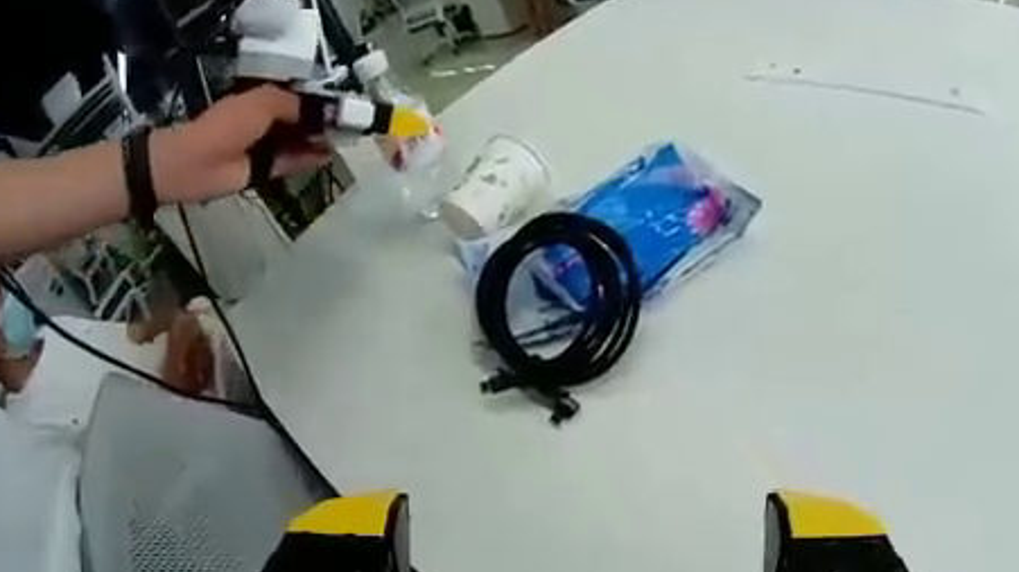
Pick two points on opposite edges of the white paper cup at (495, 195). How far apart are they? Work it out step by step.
Real size: about 9.4 cm
Endpoints: (464, 238), (530, 149)
Apparent size = sqrt((530 - 464)^2 + (238 - 149)^2) = 111 px
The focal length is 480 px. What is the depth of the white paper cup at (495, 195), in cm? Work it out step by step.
Depth = focal length * real size / apparent size = 480 * 9.4 / 111 = 40.6 cm
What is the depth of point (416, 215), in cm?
49.5
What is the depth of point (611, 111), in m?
0.53
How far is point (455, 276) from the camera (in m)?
0.40
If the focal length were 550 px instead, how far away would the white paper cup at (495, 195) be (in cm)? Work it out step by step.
Depth = focal length * real size / apparent size = 550 * 9.4 / 111 = 46.6 cm
